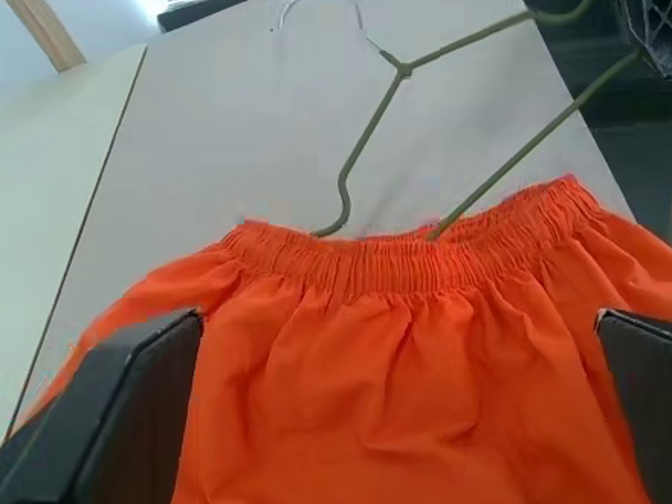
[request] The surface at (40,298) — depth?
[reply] ~0.450 metres
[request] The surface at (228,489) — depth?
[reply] ~0.265 metres
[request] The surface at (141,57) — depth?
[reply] ~0.700 metres
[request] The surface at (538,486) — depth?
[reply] ~0.224 metres
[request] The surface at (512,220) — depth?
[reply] ~0.326 metres
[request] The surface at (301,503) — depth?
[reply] ~0.254 metres
